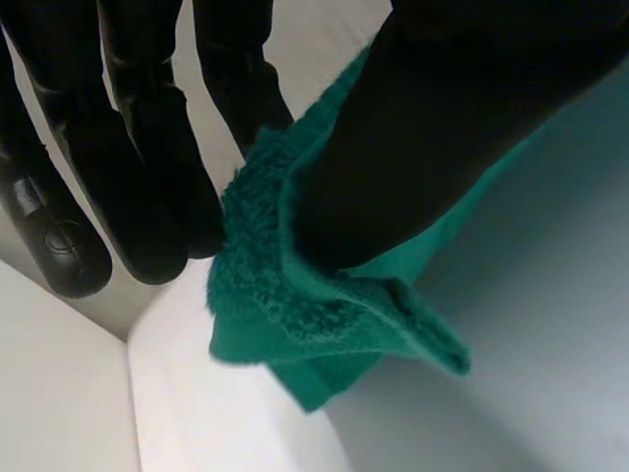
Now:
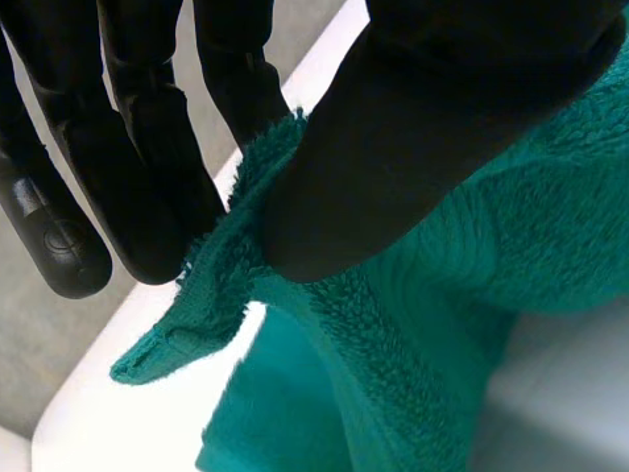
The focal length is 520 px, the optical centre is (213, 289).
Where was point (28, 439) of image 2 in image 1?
[124, 342]
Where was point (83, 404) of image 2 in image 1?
[180, 315]
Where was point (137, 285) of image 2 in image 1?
hidden
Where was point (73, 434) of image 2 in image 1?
[170, 340]
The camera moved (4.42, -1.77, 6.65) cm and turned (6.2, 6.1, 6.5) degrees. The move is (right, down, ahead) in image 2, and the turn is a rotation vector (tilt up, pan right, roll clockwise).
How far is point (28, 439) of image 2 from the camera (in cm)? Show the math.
In image 1: (124, 342)
Lens distortion: small
Corrected for the turn = (124, 342) rotated by (-6.2, -6.1, -6.5) degrees = (74, 415)
Shift in x = 74 - 28 = 46 px
Pixels from centre = 74 - 213 = -139 px
Depth = (focal length * move right - pixels from centre * move ahead) / shift = (520 * 4.42 - (-139) * 6.65) / 46 = (2298.4 - (-924.35)) / 46 = 3222.75 / 46 = 70.1 cm
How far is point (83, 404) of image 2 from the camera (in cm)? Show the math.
In image 1: (180, 315)
Lens distortion: small
Corrected for the turn = (180, 315) rotated by (-6.2, -6.1, -6.5) degrees = (130, 379)
Shift in x = 130 - 83 = 47 px
Pixels from centre = 130 - 213 = -83 px
Depth = (focal length * move right - pixels from centre * move ahead) / shift = (520 * 4.42 - (-83) * 6.65) / 47 = (2298.4 - (-551.95)) / 47 = 2850.35 / 47 = 60.6 cm
